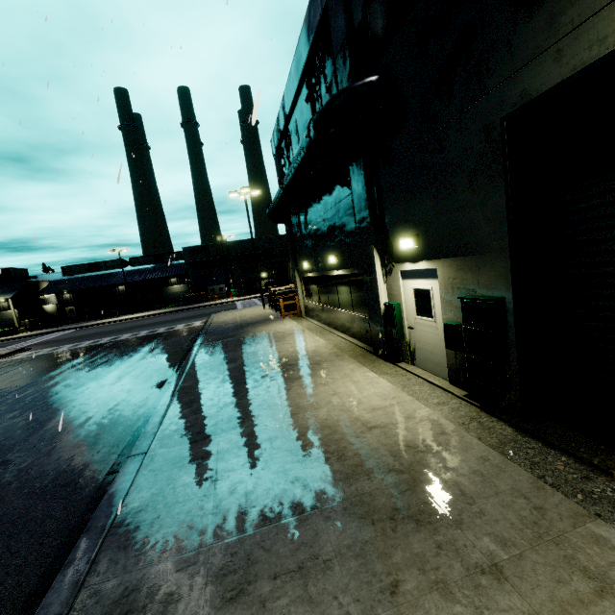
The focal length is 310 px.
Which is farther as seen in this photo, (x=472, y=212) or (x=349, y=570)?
(x=472, y=212)

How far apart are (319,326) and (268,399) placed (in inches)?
345

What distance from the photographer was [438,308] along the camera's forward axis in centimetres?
660

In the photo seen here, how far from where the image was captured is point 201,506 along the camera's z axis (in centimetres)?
397

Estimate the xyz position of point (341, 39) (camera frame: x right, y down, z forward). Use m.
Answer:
(0.89, -7.00, 8.04)

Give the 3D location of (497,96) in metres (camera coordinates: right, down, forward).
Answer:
(2.70, -3.00, 4.37)

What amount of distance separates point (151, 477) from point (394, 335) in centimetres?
611

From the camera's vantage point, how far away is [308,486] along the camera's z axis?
4031 mm

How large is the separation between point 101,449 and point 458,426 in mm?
7090

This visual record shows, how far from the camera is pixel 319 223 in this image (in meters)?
13.3

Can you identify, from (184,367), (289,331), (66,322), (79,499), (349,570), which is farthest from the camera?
(66,322)

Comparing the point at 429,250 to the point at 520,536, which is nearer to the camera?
the point at 520,536

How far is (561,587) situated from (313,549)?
6.84 ft

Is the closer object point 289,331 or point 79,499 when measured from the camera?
point 79,499

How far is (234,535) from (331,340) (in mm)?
9112

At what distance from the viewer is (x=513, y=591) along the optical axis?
97.5 inches

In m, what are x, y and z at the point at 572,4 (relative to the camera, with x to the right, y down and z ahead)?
(2.88, -3.30, 3.34)

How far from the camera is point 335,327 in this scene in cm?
1370

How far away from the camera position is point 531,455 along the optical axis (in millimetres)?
4180

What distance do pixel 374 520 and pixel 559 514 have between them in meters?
1.84

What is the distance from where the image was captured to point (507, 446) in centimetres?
443

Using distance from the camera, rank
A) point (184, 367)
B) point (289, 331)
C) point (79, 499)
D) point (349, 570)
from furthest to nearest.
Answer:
point (289, 331)
point (184, 367)
point (79, 499)
point (349, 570)

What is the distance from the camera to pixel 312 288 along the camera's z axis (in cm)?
1695
